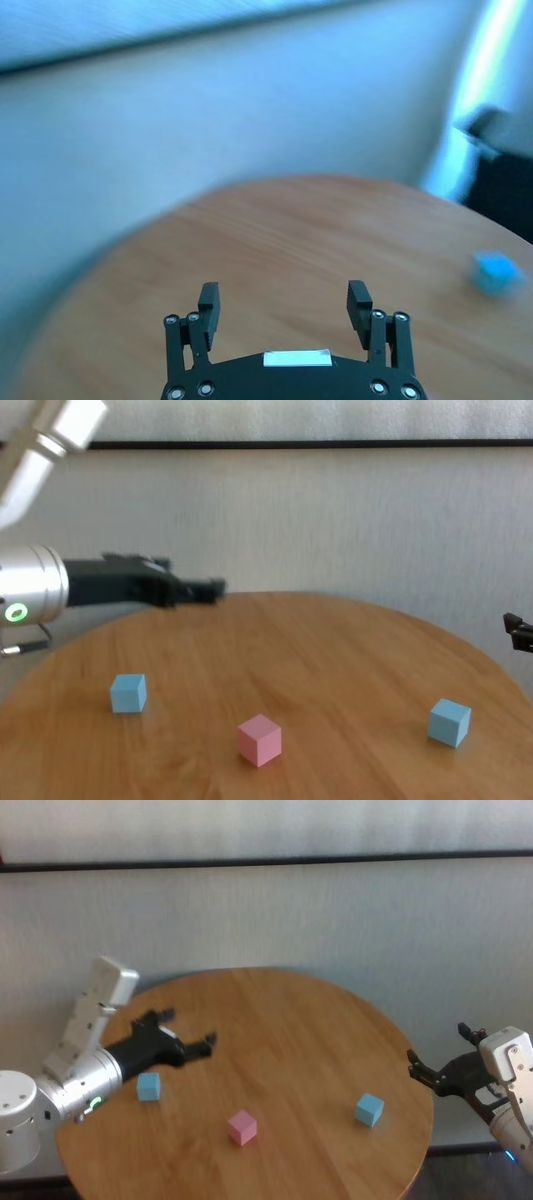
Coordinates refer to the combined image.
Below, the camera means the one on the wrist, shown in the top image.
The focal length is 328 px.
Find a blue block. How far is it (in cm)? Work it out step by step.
Position in the image: (496, 271)
Edge pixels: (480, 290), (507, 257)
Size in pixels = √((507 − 480)² + (290 − 257)²) = 43 px
Physical size ≈ 4.6 cm
Depth = focal length × physical size / size in pixels = 328 × 4.6 / 43 = 35.1 cm
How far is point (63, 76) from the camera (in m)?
0.356
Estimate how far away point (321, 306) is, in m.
0.357
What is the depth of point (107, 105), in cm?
39.8
